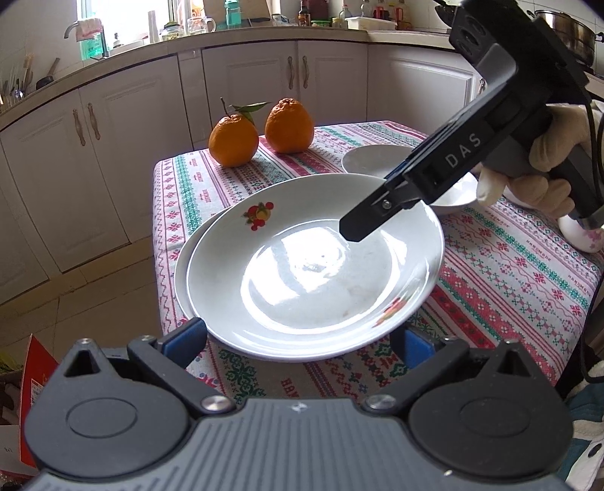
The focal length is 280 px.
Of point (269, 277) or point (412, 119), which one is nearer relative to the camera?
point (269, 277)

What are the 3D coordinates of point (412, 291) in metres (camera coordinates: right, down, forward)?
(0.063, 0.021, 0.147)

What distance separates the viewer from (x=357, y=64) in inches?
41.72

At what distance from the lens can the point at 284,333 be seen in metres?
0.16

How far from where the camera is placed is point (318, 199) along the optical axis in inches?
9.32

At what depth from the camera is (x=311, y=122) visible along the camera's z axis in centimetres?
42.6

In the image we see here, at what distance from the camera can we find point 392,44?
901 millimetres

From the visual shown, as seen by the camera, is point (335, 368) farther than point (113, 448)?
Yes

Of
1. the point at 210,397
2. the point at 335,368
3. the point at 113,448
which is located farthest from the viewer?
the point at 335,368

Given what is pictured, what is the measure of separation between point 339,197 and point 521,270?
8.03 inches

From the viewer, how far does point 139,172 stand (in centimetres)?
90.8

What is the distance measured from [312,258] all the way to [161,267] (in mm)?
146

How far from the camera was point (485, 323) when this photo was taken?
0.18 metres

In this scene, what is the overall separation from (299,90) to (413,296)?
1.14 meters

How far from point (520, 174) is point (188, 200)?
1.135 ft

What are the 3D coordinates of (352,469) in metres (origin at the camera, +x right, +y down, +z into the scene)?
(0.010, 0.040, 0.041)

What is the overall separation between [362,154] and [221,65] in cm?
80.0

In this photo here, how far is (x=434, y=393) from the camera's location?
0.193 feet

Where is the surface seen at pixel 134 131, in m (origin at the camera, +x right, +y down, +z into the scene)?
(-0.586, -0.435, 0.809)

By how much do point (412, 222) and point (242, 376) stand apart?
0.15 metres

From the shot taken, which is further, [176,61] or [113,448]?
[176,61]

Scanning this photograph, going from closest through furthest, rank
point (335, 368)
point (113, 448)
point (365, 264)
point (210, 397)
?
point (113, 448), point (210, 397), point (335, 368), point (365, 264)

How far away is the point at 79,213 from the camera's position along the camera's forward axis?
0.84 m
